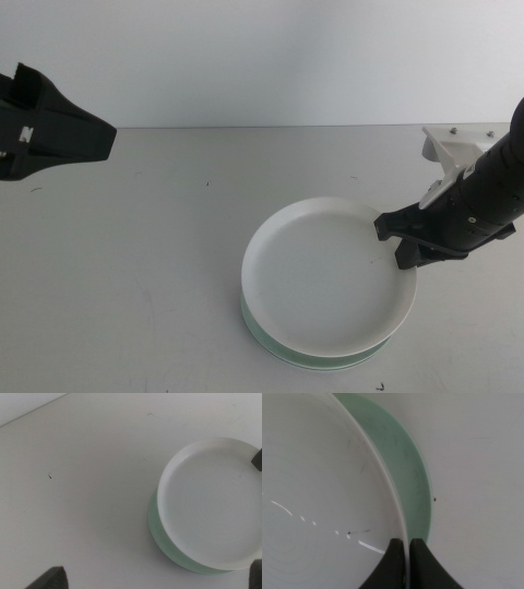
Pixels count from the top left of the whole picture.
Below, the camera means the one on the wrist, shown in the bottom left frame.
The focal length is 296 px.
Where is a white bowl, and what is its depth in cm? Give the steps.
Position in the image: (220, 507)
Endpoints: (194, 571), (250, 444)
Apparent span = sqrt((250 - 194)**2 + (571 - 444)**2) = 139 px
True span ~ 19.4 cm
Depth = focal length * true span / apparent span = 296 * 19.4 / 139 = 41.3 cm
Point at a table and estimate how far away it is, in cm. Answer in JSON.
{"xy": [40, 491], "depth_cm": 49.4}
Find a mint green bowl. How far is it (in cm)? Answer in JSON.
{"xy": [167, 546], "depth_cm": 42.3}
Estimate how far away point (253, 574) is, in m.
0.114
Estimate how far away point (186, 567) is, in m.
0.415
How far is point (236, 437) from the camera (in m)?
0.568
